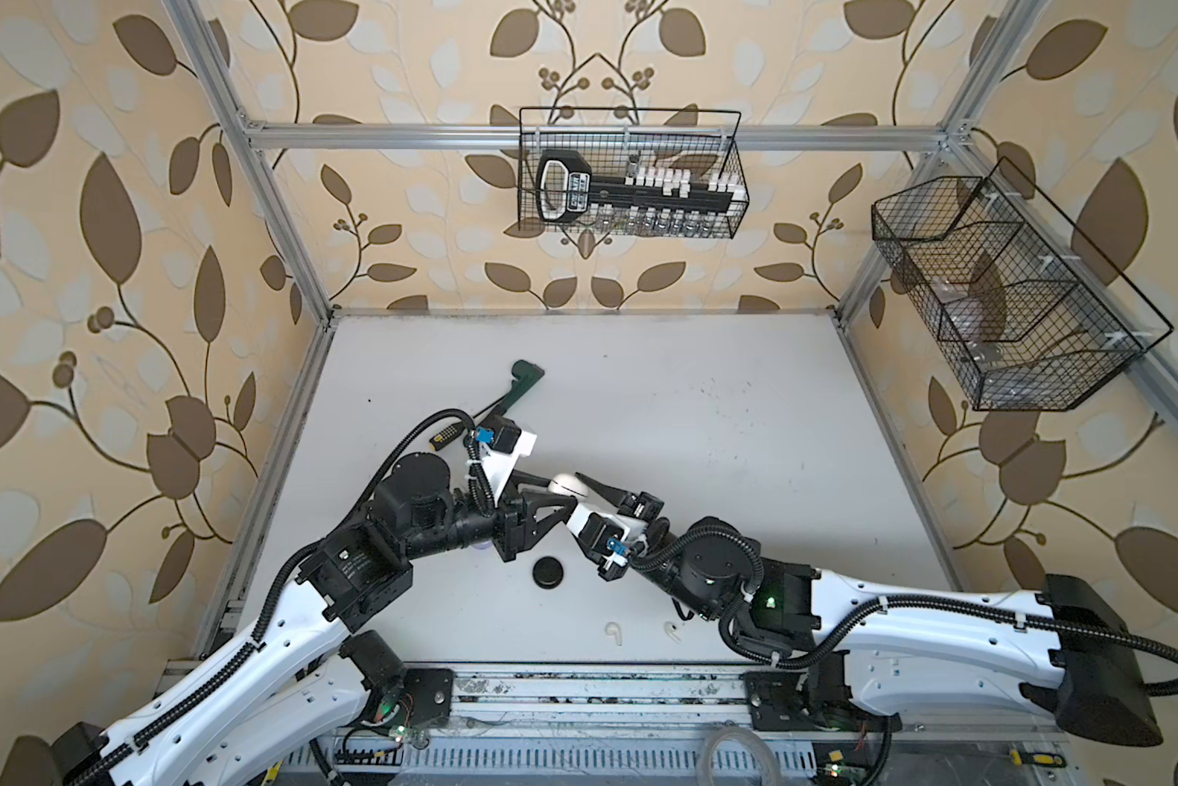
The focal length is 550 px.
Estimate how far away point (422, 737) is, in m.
0.715
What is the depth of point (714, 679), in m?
0.780
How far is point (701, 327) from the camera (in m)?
1.241
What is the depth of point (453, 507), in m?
0.581
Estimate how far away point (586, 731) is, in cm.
73.4
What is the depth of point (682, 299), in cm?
122.9
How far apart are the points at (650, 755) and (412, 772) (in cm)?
30.6
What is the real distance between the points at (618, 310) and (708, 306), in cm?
20.3
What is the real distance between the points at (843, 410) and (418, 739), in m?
0.911
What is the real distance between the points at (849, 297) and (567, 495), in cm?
90.4
